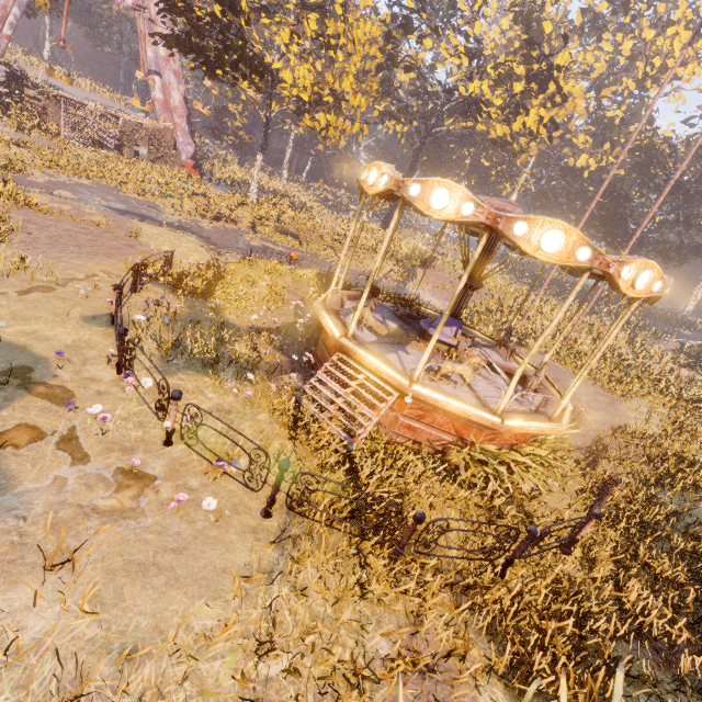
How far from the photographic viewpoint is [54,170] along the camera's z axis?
20.4m

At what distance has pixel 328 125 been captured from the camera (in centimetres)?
2356

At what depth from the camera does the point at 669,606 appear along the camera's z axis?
20.6ft

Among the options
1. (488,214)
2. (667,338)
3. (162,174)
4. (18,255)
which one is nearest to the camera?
(488,214)

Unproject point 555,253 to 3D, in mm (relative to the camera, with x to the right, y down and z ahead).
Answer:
(3472, -1647, 5957)

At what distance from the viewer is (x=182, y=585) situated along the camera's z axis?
4000mm

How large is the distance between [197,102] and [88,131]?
10.1 metres

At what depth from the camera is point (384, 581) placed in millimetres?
4574

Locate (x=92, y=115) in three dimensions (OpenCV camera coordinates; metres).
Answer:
(-20.31, -18.50, 27.59)

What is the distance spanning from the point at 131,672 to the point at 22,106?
3755 centimetres

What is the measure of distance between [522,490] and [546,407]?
2.33 meters

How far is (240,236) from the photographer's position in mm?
22359

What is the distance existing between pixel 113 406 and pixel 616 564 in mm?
10251

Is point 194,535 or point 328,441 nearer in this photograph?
point 194,535

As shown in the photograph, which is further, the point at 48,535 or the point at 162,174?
the point at 162,174

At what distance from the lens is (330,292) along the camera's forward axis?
9648 mm

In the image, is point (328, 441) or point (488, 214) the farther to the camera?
point (328, 441)

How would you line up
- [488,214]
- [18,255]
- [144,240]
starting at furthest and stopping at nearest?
[144,240]
[18,255]
[488,214]

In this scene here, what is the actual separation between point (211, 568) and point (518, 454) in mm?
6925

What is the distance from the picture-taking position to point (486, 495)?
7.98 m

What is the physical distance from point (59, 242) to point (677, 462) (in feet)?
64.0

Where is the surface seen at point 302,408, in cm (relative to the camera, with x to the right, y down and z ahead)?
(-102, 121, 736)

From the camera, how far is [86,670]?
314cm
